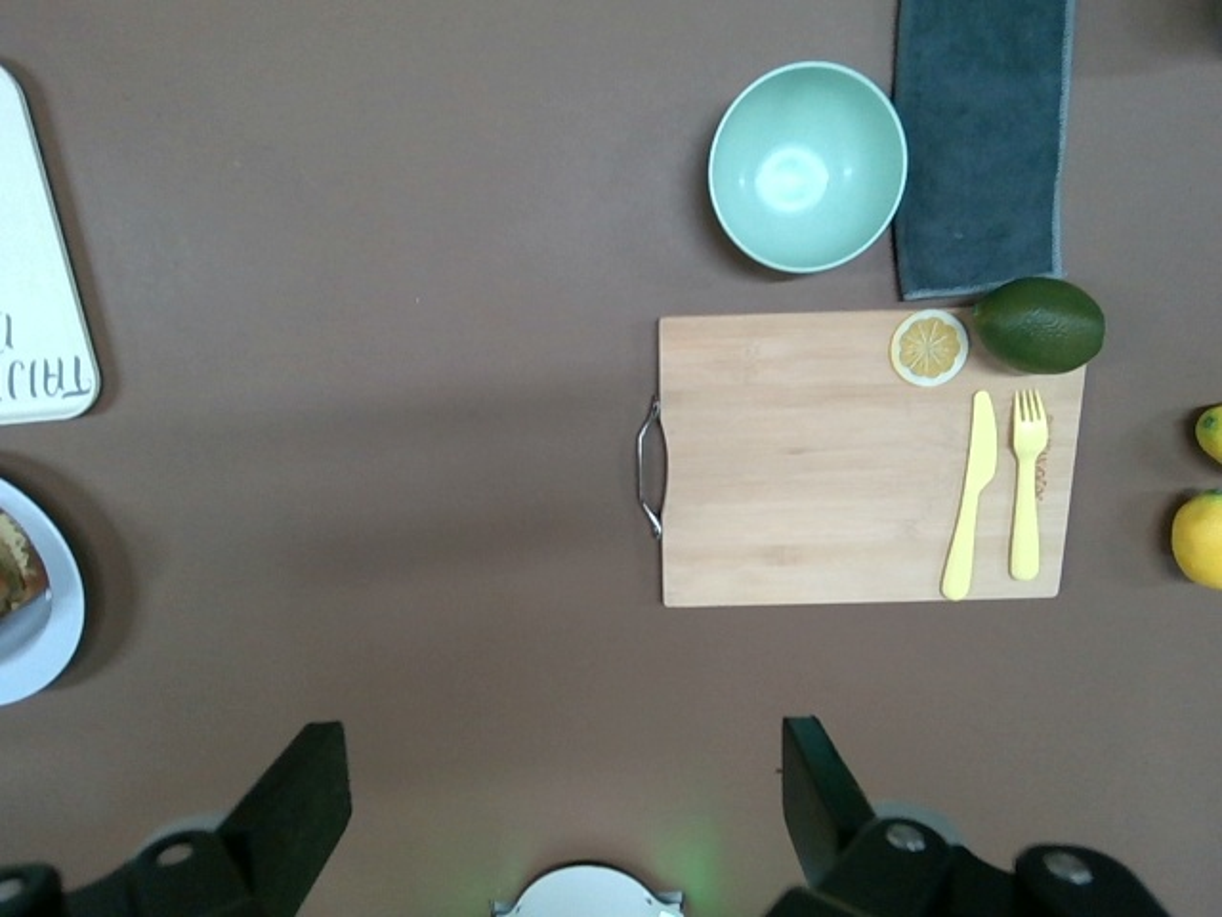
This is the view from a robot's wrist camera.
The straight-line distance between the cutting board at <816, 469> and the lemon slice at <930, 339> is 13cm.
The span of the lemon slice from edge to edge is 6cm.
